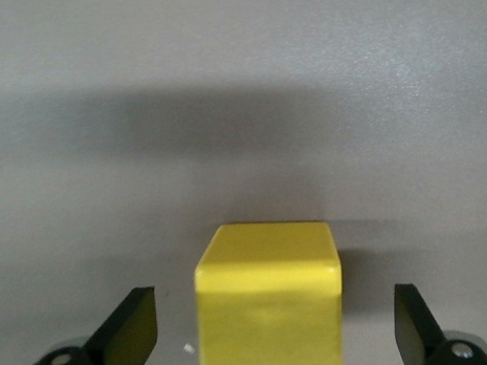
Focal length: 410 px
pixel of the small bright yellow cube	[269, 316]
